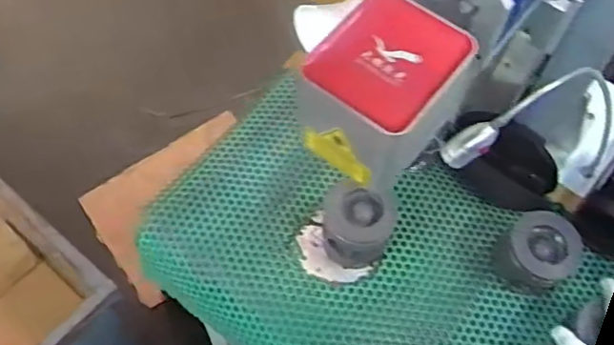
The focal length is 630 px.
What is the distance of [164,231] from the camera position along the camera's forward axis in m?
0.857

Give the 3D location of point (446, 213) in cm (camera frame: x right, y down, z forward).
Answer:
(19.9, 5.8, 90.2)

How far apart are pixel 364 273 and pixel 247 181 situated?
212 millimetres

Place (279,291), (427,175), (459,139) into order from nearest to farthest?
(459,139)
(279,291)
(427,175)

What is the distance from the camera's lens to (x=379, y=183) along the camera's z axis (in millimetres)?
561

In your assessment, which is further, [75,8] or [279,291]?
[75,8]

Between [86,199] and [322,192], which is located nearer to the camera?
[322,192]

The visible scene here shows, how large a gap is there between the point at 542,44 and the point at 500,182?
19.7 centimetres

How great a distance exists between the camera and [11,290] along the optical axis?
4.900ft

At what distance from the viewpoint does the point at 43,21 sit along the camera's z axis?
2.245 metres

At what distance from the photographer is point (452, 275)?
2.818 feet

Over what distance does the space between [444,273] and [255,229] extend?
266 millimetres

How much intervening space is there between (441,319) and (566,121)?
0.343 metres

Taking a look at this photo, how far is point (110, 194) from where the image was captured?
1752 millimetres

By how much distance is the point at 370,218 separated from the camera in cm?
78.1

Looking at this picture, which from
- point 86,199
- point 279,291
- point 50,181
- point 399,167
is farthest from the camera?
point 50,181

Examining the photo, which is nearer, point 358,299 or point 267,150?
point 358,299

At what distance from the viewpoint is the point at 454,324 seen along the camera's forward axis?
0.813 m

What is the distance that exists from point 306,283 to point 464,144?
0.289 meters

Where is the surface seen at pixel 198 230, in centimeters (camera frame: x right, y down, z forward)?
(-14.7, 7.8, 85.5)

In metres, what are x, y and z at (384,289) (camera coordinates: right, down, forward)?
(0.103, 0.154, 0.834)

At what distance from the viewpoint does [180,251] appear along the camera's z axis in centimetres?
84.5

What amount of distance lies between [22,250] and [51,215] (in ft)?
1.752
